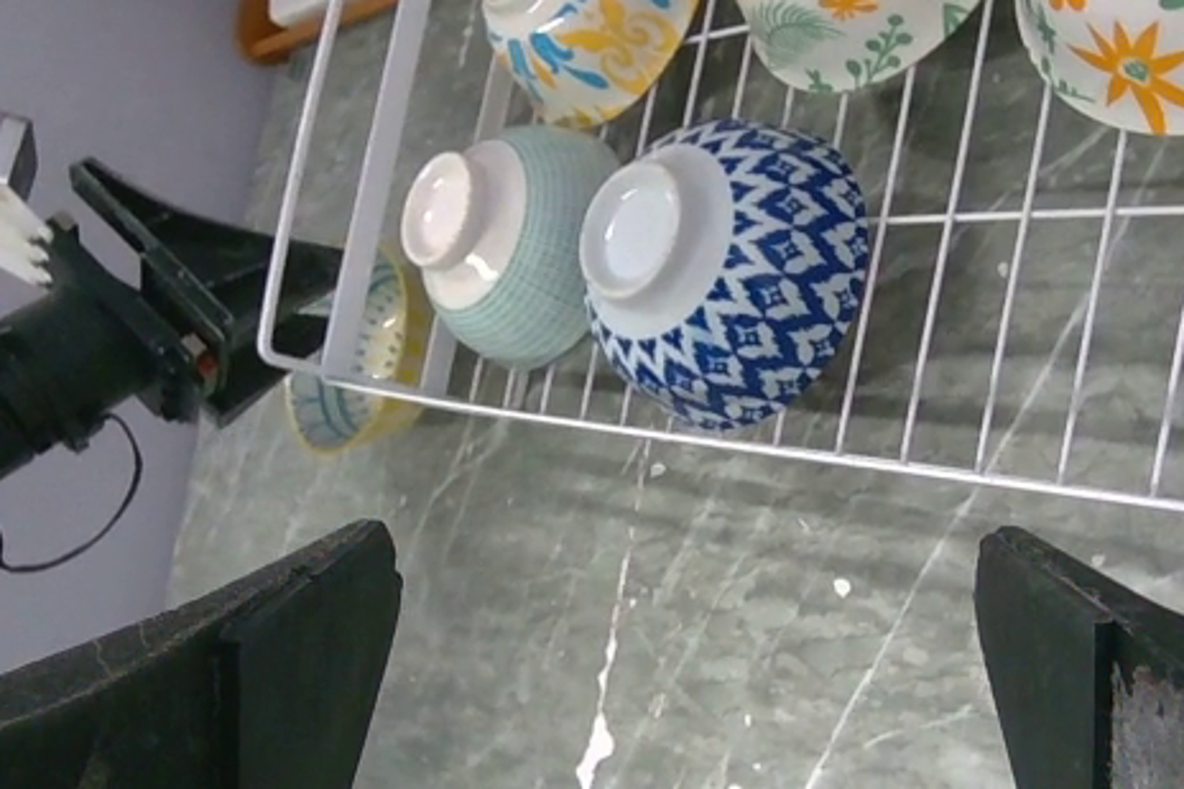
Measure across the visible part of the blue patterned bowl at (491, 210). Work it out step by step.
Actual span ~ 9.8 cm
Edges: (480, 354), (521, 128)
Span in the image = sqrt((521 - 480)**2 + (354 - 128)**2) = 230 px
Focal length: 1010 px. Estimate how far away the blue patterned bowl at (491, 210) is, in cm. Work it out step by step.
Depth = focal length * actual span / span in the image = 1010 * 9.8 / 230 = 43.0 cm
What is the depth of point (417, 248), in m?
0.422
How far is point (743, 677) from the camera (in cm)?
40.4
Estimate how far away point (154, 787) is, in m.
0.082
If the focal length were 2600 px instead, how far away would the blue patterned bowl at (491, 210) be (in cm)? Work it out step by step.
Depth = focal length * actual span / span in the image = 2600 * 9.8 / 230 = 110.8 cm
